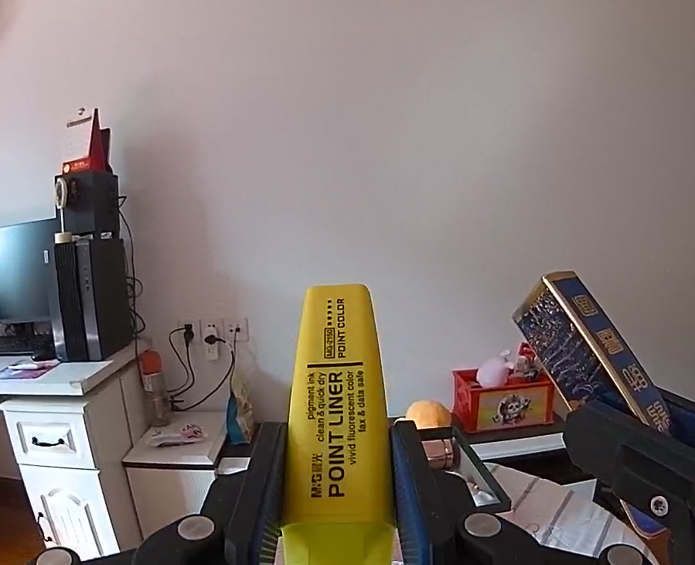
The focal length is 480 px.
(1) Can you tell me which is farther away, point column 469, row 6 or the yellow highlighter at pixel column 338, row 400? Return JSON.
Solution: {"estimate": "point column 469, row 6"}
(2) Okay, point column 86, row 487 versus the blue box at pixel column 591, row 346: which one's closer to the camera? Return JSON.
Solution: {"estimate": "blue box at pixel column 591, row 346"}
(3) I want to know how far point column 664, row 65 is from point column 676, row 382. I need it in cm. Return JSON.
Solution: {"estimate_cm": 143.8}
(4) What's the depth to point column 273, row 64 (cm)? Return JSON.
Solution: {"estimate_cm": 156.1}
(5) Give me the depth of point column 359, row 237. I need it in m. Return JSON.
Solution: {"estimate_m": 1.616}
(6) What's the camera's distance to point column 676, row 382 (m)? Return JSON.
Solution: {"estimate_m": 1.747}
